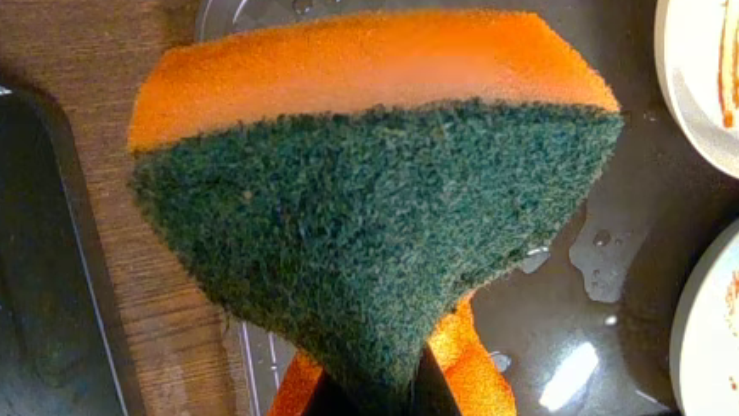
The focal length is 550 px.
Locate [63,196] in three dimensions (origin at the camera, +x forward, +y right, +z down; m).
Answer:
(0.248, -0.135, -0.006)

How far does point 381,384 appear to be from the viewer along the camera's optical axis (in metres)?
0.08

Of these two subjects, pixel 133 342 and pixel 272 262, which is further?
pixel 133 342

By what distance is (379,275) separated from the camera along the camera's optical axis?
0.07 metres

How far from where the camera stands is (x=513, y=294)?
0.998 ft

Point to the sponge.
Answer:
(371,208)

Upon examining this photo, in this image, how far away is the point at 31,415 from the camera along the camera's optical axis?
0.27 meters

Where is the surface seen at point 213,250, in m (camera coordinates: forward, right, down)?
(0.067, -0.018, 0.005)

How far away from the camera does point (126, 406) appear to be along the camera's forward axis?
0.28 metres

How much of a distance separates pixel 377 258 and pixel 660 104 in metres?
0.28

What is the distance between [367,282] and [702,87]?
0.927ft

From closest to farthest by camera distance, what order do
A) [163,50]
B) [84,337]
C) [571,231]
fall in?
[163,50], [84,337], [571,231]

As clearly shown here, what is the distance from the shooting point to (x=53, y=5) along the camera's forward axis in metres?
0.23

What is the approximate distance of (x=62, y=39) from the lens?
0.23 m

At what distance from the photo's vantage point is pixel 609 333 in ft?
1.06

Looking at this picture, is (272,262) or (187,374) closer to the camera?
(272,262)

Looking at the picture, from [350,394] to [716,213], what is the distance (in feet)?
1.03

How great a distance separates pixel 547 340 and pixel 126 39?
0.27 metres
